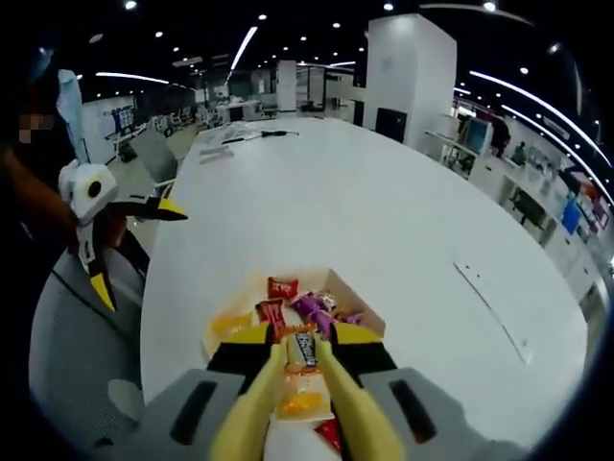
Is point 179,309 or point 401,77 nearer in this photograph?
point 179,309

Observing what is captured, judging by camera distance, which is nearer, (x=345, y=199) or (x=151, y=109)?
(x=345, y=199)

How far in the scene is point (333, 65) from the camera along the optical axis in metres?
4.575

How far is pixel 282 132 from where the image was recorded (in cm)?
99.5

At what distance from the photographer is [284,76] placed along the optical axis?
4.501 meters

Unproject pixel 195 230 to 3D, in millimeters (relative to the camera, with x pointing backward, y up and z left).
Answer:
(-386, 9, 230)

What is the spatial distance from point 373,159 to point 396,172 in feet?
0.403

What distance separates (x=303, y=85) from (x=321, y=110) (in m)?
1.019

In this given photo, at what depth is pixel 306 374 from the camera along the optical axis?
18.0 centimetres

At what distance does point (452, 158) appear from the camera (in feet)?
8.754

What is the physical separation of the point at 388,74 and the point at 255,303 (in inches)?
127.06

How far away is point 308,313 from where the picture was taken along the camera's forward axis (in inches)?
9.31

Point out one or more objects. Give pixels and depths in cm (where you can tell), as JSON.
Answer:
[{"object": "container", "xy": [369, 314], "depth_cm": 22.7}, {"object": "wrapped candy bar", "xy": [304, 348]}]

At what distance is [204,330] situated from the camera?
0.231m

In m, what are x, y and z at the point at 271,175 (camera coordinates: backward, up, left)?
(-0.586, 0.181, 0.095)

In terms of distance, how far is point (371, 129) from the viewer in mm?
2747

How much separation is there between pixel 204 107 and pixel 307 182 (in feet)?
19.702
